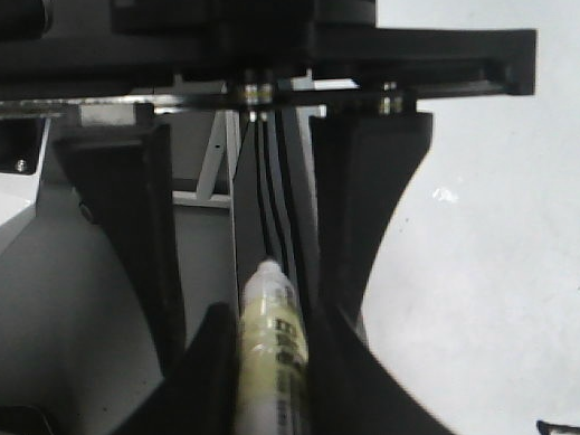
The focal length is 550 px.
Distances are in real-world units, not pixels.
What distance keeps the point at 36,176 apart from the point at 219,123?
0.760 m

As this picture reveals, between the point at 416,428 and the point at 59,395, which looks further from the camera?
the point at 59,395

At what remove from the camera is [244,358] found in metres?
0.095

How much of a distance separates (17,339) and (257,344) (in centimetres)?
128.1

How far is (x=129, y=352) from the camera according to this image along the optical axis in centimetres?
123.4

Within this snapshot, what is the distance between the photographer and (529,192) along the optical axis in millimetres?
314

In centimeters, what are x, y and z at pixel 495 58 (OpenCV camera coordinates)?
(5.4, -4.1, 14.3)

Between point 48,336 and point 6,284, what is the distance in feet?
0.516

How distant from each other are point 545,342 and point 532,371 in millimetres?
16

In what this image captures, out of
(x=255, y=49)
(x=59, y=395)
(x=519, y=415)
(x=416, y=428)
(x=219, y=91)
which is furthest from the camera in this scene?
(x=59, y=395)

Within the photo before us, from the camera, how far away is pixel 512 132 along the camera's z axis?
1.102ft

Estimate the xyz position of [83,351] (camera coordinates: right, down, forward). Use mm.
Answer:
(-458, 296, 1221)

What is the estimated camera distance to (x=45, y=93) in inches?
5.20

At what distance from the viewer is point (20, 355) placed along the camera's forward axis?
3.918 ft

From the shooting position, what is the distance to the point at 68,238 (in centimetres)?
132.9

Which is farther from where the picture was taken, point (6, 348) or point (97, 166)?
point (6, 348)

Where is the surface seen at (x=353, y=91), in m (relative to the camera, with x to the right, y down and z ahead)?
(0.017, -0.034, 0.148)

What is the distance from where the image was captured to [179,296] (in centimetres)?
16.3

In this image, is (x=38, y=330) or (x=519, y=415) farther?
(x=38, y=330)

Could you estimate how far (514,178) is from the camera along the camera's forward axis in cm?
32.2

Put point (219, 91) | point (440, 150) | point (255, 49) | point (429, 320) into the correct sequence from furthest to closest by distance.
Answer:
point (440, 150), point (429, 320), point (219, 91), point (255, 49)

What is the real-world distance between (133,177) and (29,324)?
1239mm

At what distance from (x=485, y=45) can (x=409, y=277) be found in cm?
20.4
